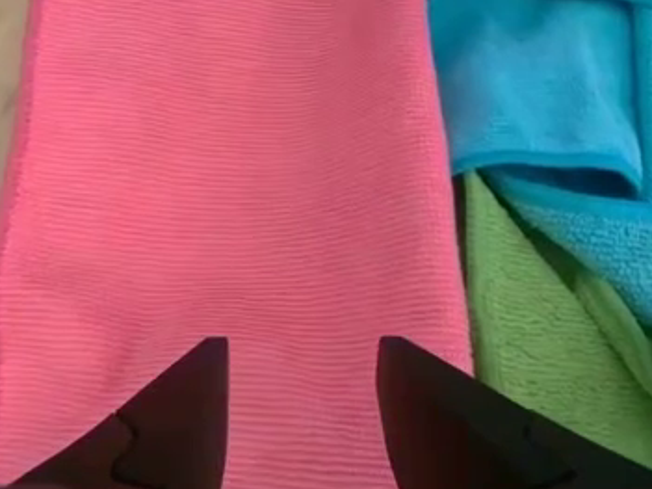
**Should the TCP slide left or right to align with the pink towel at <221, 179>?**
left

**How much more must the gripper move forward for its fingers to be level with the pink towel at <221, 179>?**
about 0.100 m

